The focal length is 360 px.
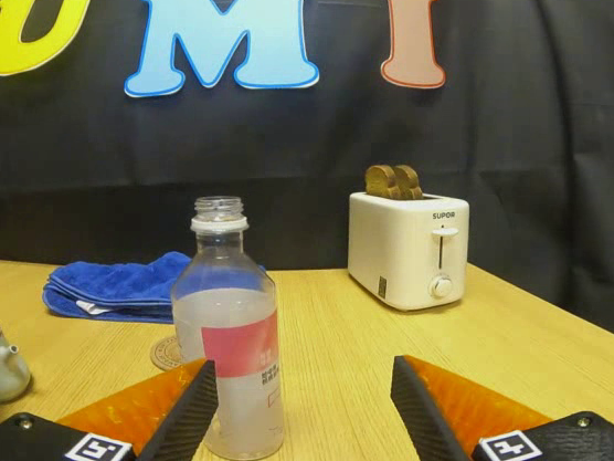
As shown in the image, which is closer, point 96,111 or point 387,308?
point 387,308

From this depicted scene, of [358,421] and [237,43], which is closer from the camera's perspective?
[358,421]

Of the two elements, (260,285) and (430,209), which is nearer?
(260,285)

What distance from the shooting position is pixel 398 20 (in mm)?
482

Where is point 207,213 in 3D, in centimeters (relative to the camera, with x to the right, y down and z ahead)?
(-4.3, -0.8, 14.5)

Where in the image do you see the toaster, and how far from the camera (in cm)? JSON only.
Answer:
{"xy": [409, 249], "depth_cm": 35.8}

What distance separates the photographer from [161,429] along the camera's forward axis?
0.083m

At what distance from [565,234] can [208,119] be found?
60.8 cm

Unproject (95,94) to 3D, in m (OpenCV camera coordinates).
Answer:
(-0.340, -0.243, 0.451)

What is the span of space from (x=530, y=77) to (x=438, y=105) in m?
0.216

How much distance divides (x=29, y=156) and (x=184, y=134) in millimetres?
304

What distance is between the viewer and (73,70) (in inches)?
17.13

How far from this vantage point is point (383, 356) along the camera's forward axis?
286 millimetres

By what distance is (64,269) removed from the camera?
0.381 meters

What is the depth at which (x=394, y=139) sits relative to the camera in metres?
0.519

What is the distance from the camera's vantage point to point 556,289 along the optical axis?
494mm

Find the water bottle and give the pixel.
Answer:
(236, 326)

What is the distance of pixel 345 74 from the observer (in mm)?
489

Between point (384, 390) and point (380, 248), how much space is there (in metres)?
0.201
